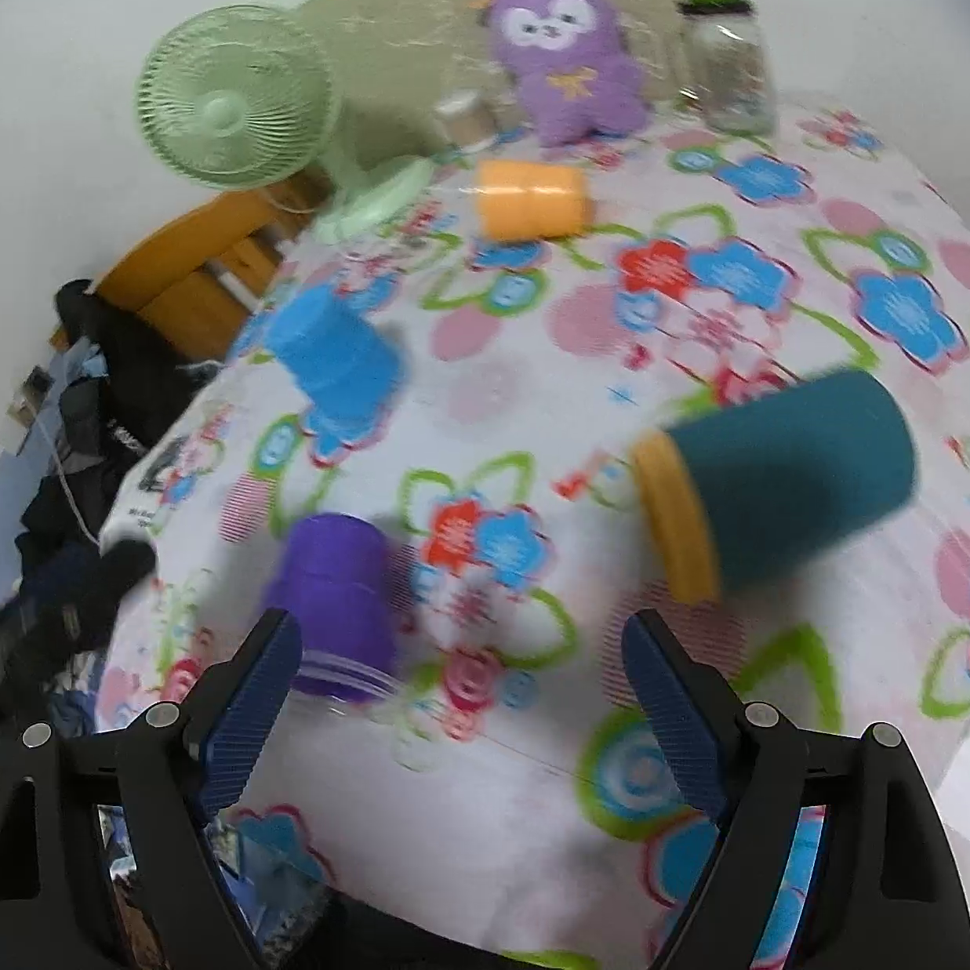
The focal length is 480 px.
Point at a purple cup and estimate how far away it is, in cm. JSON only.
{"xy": [331, 582], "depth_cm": 19.5}
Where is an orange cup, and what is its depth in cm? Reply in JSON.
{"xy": [523, 200], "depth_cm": 28.7}
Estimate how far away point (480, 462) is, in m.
0.256
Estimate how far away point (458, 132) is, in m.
0.463
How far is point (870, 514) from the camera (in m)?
0.125
